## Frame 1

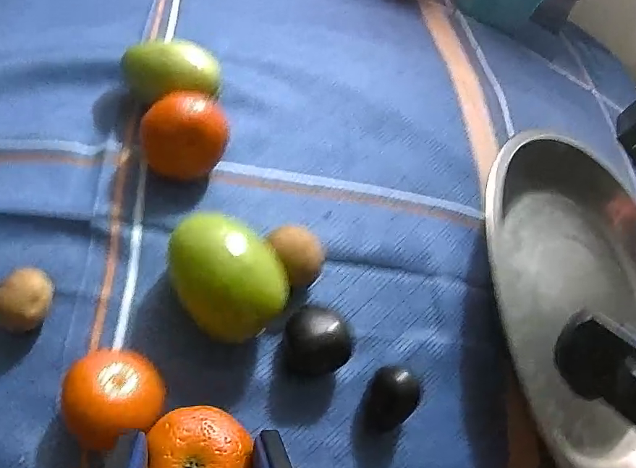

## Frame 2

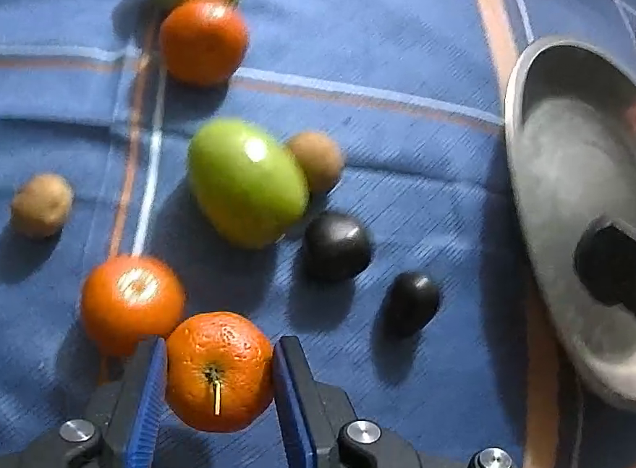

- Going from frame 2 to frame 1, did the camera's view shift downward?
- No
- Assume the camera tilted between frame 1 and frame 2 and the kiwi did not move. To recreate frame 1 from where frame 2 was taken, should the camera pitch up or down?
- Up
